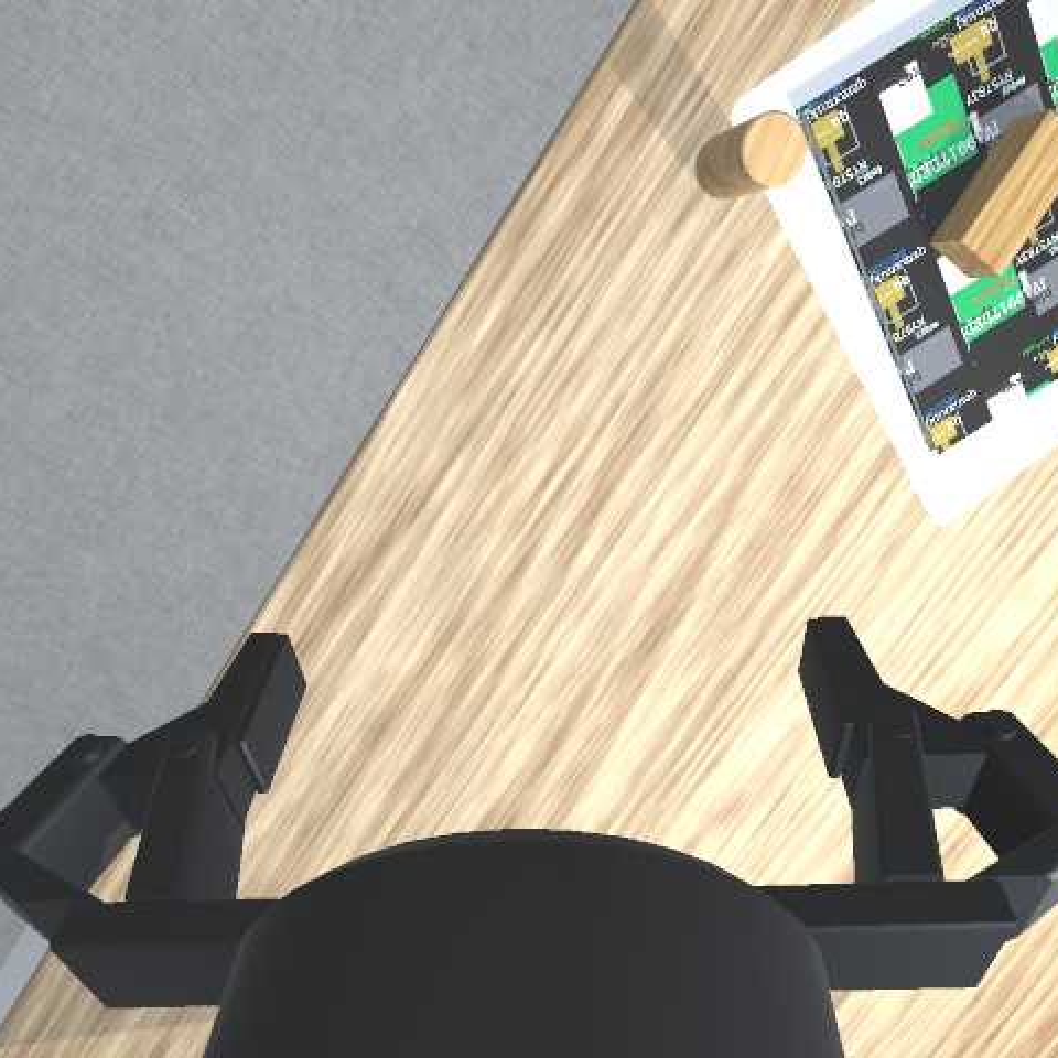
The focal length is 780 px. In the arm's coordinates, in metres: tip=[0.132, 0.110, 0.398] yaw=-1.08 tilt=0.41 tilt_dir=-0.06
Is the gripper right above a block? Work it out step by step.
Block: at (1010, 195)
Going straight down, the gripper lands at: (451, 401)
Offset right in the image ~ 0.316 m
Offset up in the image ~ 0.101 m
Image right, in the arm's axes = (cos(yaw), sin(yaw)) = (cos(-1.08), sin(-1.08)) = (0.471, -0.882)
Image up, in the arm's axes = (-sin(yaw), cos(yaw)) = (0.882, 0.471)
Move = offset right * image right + offset up * image up = 0.316 * (0.471, -0.882) + 0.101 * (0.882, 0.471) = (0.238, -0.231) m
New position = tip + move = (0.132, 0.110) + (0.238, -0.231) = (0.370, -0.121) m
Length of the move = sqrt(0.238**2 + (-0.231)**2) = 0.332 m
Lined up (within 0.02 m)? 0.332 >= 0.02, so no
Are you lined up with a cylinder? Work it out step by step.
Cylinder: at (752, 155)
Going straight down, the gripper lands at: (451, 401)
Offset right in the image ~ 0.149 m
Offset up in the image ~ 0.117 m
Image right, in the arm's axes = (cos(yaw), sin(yaw)) = (cos(-1.08), sin(-1.08)) = (0.471, -0.882)
Image up, in the arm's axes = (-sin(yaw), cos(yaw)) = (0.882, 0.471)
Move = offset right * image right + offset up * image up = 0.149 * (0.471, -0.882) + 0.117 * (0.882, 0.471) = (0.173, -0.076) m
New position = tip + move = (0.132, 0.110) + (0.173, -0.076) = (0.305, 0.034) m
Length of the move = sqrt(0.173**2 + (-0.076)**2) = 0.189 m
Lined up (within 0.02 m)? 0.189 >= 0.02, so no
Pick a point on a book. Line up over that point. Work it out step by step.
Book: at (911, 181)
Going straight down, the gripper lands at: (451, 401)
Offset right in the image ~ 0.273 m
Offset up in the image ~ 0.112 m
Image right, in the arm's axes = (cos(yaw), sin(yaw)) = (cos(-1.08), sin(-1.08)) = (0.471, -0.882)
Image up, in the arm's axes = (-sin(yaw), cos(yaw)) = (0.882, 0.471)
Move = offset right * image right + offset up * image up = 0.273 * (0.471, -0.882) + 0.112 * (0.882, 0.471) = (0.227, -0.188) m
New position = tip + move = (0.132, 0.110) + (0.227, -0.188) = (0.359, -0.078) m
Length of the move = sqrt(0.227**2 + (-0.188)**2) = 0.295 m
Already lined up (within 0.02 m)? 0.295 >= 0.02, so no
